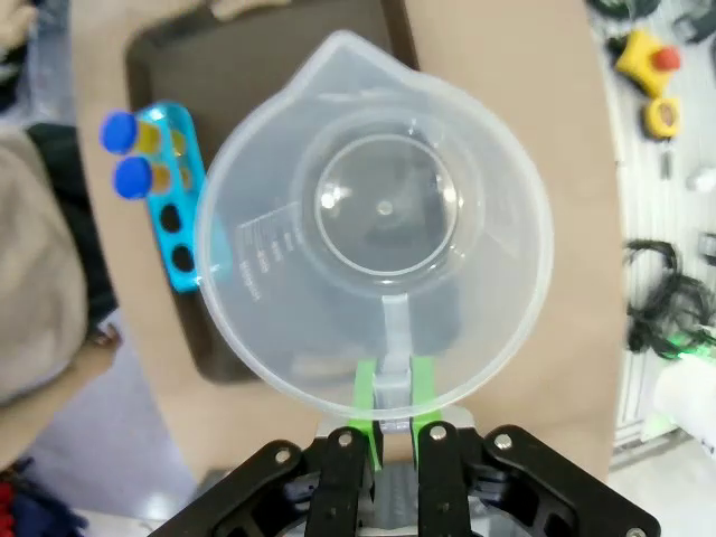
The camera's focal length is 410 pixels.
> which is nearer, pixel (160, 497) or pixel (476, 375)
Pixel (476, 375).
> Let me know the depth of pixel (521, 46). Say it as you would aloud.
Fourteen inches.
> Distance from camera: which is greater, pixel (326, 28) or pixel (118, 323)?
Pixel (118, 323).
